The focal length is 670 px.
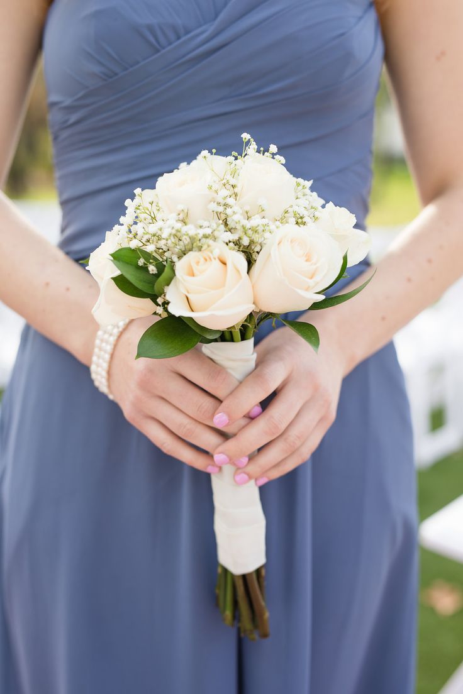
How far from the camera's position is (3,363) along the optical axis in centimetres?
510

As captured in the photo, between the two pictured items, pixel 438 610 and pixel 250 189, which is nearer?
pixel 250 189

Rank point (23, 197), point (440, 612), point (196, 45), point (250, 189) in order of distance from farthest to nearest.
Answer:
point (23, 197) → point (440, 612) → point (196, 45) → point (250, 189)

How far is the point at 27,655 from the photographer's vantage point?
162 centimetres

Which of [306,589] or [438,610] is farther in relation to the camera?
[438,610]

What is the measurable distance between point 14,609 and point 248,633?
0.59 meters

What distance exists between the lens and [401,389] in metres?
1.67

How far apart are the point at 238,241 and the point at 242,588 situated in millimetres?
741

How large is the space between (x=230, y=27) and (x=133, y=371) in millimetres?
772

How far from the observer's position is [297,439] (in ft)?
4.13

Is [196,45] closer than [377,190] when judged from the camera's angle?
Yes

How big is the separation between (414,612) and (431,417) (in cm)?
419

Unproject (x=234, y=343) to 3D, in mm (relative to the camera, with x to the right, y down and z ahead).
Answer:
(6, -6, 1176)

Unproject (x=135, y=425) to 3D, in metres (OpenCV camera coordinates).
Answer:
(-0.19, 0.15, 1.32)

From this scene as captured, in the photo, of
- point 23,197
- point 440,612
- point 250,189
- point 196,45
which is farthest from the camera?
point 23,197

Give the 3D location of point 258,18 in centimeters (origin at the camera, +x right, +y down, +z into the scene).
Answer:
(6, -70, 144)

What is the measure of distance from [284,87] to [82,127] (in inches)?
18.4

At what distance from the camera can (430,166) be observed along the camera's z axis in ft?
5.33

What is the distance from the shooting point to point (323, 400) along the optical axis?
128cm

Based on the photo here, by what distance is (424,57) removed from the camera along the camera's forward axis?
1.55 meters

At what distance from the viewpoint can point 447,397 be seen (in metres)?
5.05

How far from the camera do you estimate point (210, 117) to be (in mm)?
1464

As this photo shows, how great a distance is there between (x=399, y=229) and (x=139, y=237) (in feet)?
28.6
